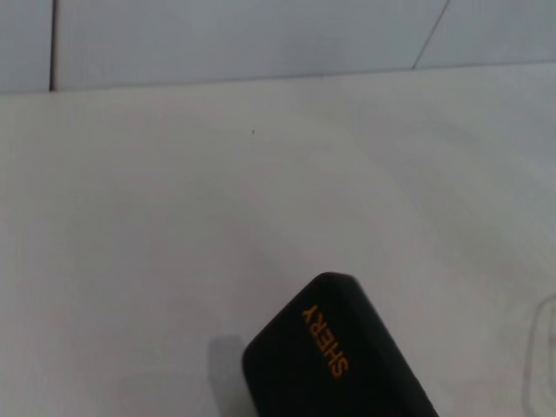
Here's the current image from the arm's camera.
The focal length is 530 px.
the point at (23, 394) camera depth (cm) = 25.4
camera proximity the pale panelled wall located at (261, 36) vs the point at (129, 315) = point at (129, 315)
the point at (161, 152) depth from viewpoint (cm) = 39.2
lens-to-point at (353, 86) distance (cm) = 54.7
